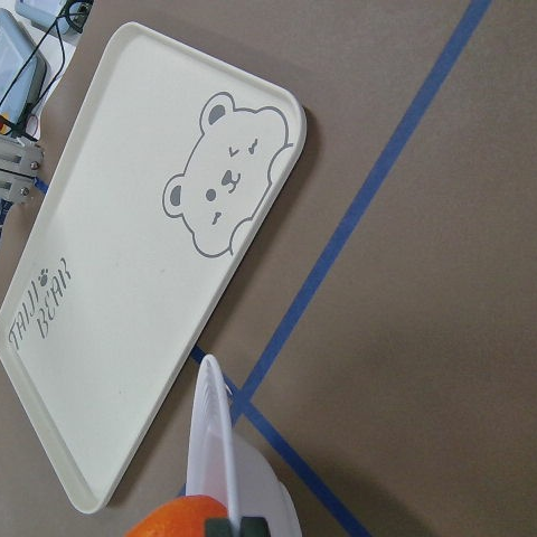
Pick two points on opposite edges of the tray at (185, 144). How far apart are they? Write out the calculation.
Physical span ≈ 37.8 cm
Opposite edges: (44, 449), (220, 62)
Span in pixels = √((220 - 44)² + (449 - 62)²) = 425 px
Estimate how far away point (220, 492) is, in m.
0.228
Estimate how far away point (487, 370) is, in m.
0.245
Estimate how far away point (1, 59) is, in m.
0.892
